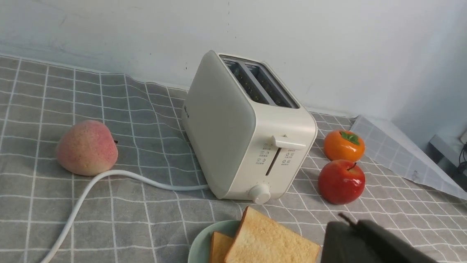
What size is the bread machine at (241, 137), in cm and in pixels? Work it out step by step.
Physical span ~ 22.9 cm
Opposite edges: (217, 197), (271, 67)
Apparent span = sqrt((271 - 217)**2 + (197 - 67)**2) = 141 px
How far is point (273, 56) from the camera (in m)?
0.830
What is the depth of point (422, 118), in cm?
110.5
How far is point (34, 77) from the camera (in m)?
0.638
